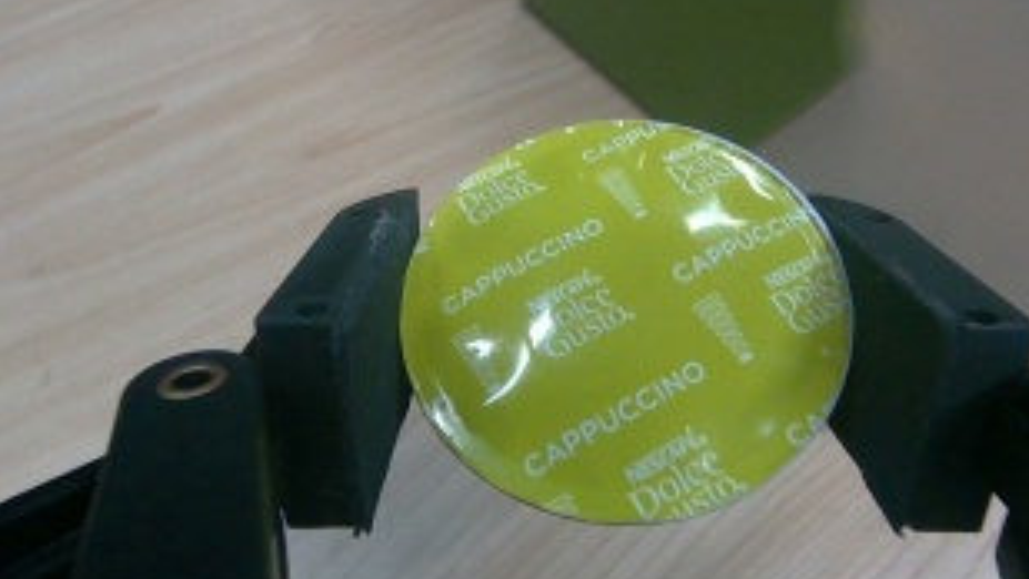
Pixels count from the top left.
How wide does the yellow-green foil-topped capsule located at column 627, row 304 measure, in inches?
1.9
